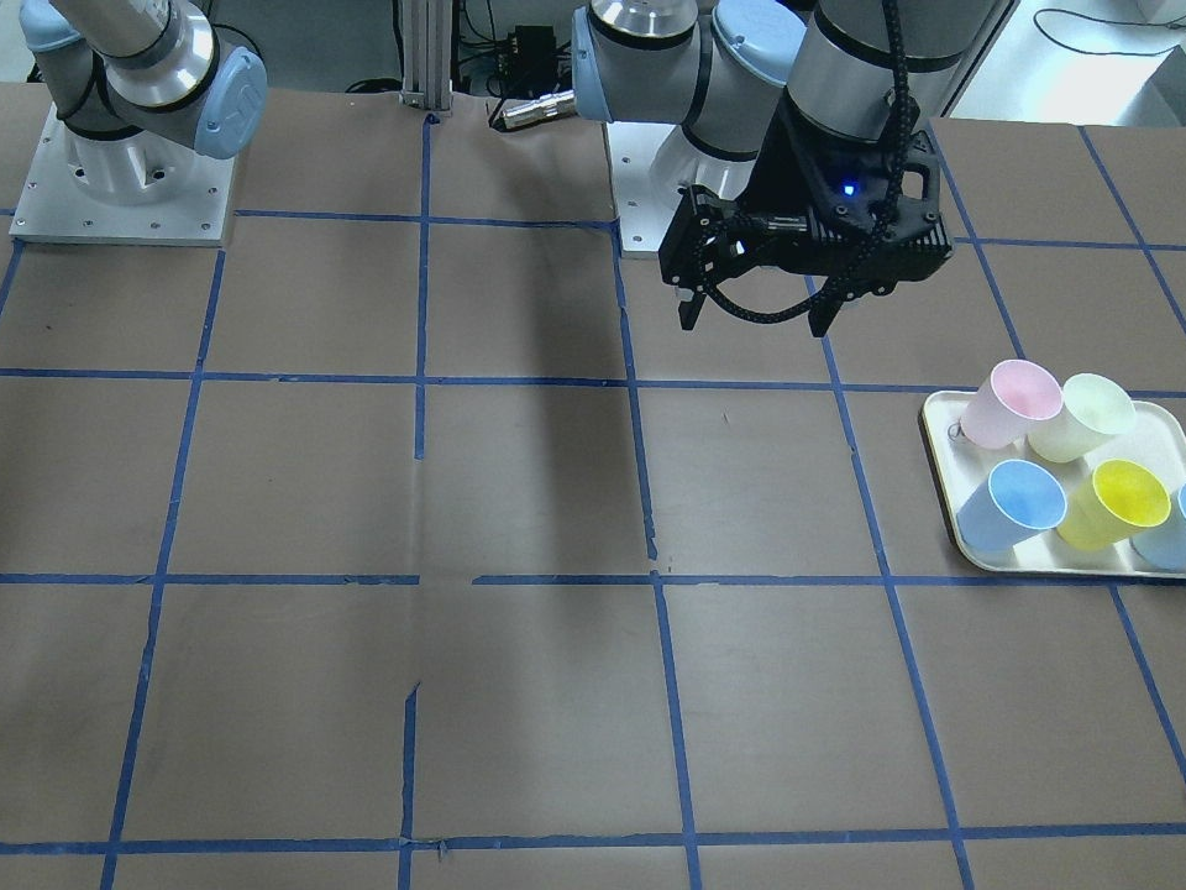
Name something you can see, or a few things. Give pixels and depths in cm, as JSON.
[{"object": "pink plastic cup", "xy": [1016, 394], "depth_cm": 94.3}, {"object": "yellow plastic cup", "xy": [1119, 500], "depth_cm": 88.4}]
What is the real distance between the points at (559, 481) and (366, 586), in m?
0.23
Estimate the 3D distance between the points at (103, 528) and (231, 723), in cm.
24.6
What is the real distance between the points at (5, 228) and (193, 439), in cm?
39.9
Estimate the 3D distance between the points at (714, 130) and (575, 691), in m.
0.66
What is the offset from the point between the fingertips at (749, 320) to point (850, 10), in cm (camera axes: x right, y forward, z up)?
-1.4, -19.9, 11.4
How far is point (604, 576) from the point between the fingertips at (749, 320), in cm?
34.4
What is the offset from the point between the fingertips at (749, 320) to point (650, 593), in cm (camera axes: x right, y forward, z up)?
-2.0, 25.8, -23.3
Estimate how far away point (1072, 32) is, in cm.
266.5
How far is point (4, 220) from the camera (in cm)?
105.6
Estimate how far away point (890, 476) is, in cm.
93.9
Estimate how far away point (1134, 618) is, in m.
0.87
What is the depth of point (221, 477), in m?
0.90
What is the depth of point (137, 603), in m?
0.83
